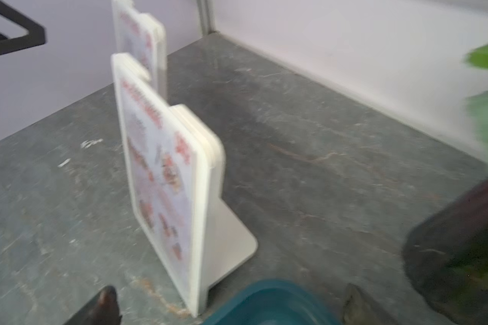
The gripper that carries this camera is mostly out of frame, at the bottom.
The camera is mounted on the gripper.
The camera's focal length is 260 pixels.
(1) Q: how far are the fingertips from the otherwise bare white menu holder near (203, 243)?
a. 0.219m
b. 0.113m
c. 0.423m
Solution: b
